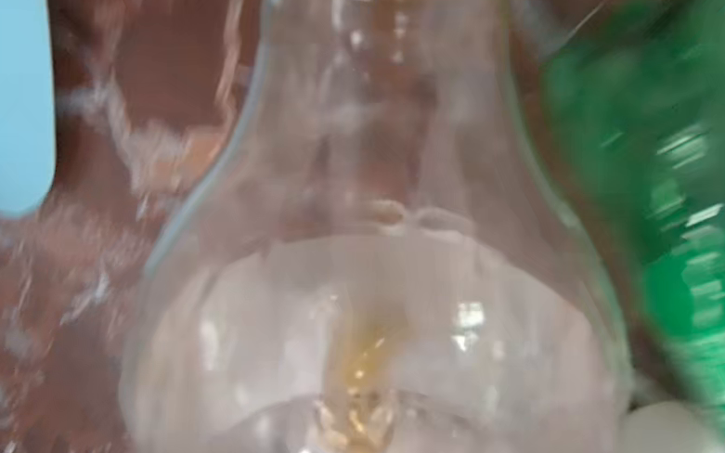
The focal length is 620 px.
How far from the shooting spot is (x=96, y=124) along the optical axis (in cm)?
19.4

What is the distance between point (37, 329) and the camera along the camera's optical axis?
20.5 centimetres

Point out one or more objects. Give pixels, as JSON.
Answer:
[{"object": "clear bottle", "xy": [381, 206]}]

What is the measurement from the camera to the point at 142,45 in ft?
0.620

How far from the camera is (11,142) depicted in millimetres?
189

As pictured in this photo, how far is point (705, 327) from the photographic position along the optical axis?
0.152 meters

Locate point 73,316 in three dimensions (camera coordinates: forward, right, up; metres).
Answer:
(0.204, -0.092, -0.026)

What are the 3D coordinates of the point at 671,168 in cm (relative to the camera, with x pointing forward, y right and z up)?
(14.2, 7.1, 1.3)

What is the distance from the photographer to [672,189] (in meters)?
0.144

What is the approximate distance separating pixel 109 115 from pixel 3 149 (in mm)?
32

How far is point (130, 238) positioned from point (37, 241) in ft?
0.099

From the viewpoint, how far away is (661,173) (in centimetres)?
14.3

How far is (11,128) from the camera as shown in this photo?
18.8cm
